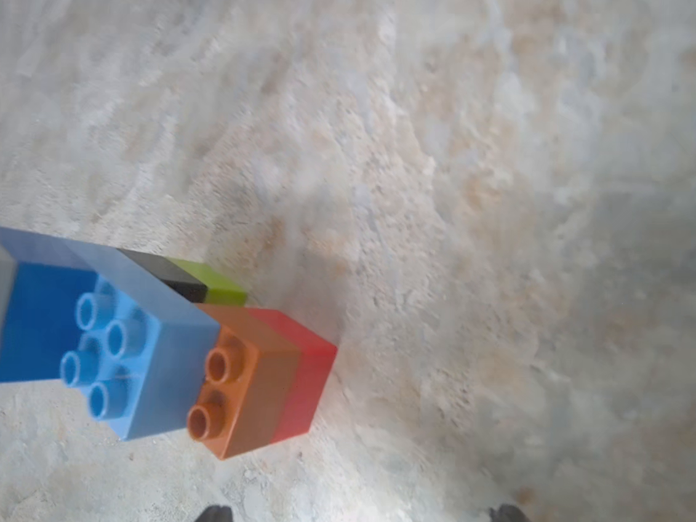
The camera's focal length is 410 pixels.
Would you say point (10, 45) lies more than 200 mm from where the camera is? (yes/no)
yes
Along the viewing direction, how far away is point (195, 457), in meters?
about 0.176 m
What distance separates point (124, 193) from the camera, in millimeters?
about 230 mm
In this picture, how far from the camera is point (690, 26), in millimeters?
about 102 mm
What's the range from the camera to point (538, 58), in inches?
about 4.7 in
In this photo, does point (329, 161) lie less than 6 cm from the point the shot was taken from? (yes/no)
no
